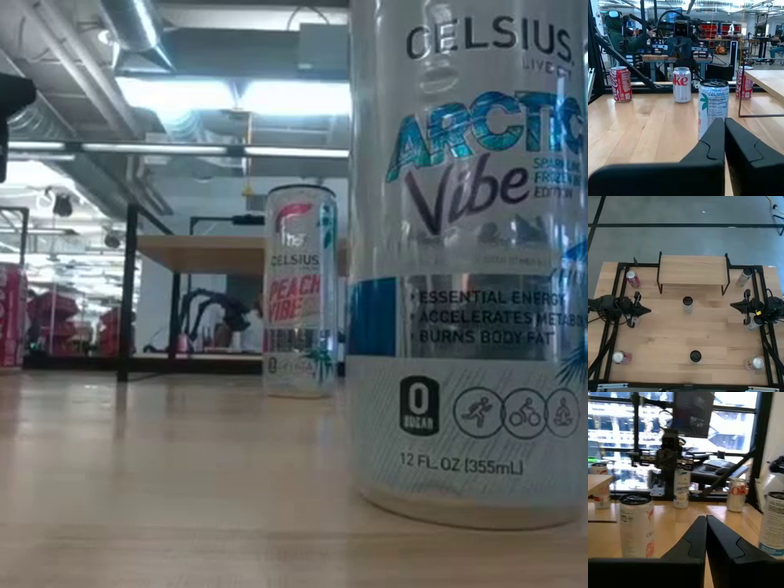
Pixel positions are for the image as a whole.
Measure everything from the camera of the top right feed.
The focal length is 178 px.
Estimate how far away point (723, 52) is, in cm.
399.1
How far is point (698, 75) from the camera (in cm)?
76.5
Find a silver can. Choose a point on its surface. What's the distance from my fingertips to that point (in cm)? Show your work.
Where the fingertips would meet: pixel (721, 128), depth ≈ 10.9 cm
Silver can: pixel (682, 84), depth ≈ 61.5 cm
Ahead = object depth - fingertip depth = 61.5 - 10.9 = 50.6 cm
Right of the fingertips ≈ -8.9 cm
Down from the fingertips ≈ -6.6 cm
Total distance = √(ahead² + right² + down²) = √(50.6² + (-8.9)² + (-6.6)²) = 51.8 cm
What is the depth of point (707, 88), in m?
0.305
